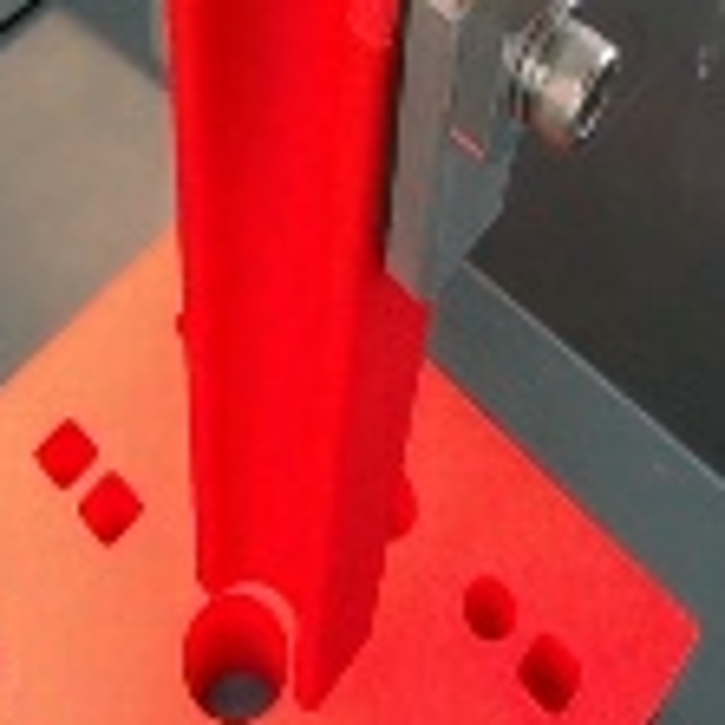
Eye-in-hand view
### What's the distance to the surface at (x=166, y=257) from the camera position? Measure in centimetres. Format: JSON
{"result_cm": 40.6}

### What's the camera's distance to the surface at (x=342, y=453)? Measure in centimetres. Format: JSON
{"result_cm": 17.4}

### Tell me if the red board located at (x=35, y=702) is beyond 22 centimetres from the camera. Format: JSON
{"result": true}

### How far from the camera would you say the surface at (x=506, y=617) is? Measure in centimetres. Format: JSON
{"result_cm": 36.0}

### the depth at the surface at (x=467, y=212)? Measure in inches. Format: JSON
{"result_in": 5.1}

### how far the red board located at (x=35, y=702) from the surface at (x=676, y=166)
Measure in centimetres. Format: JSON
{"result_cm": 27.8}

